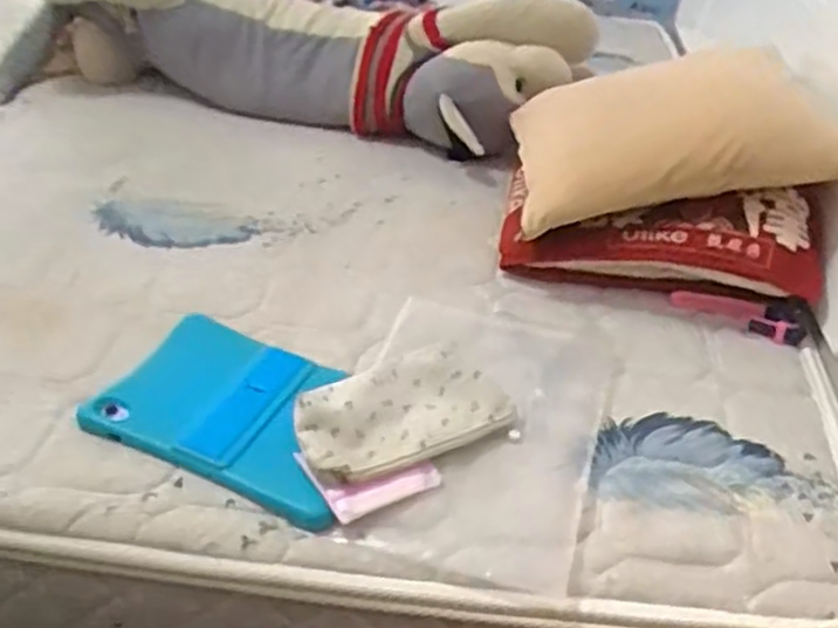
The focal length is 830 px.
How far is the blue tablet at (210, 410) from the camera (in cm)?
78.8
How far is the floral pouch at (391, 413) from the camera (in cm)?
77.2
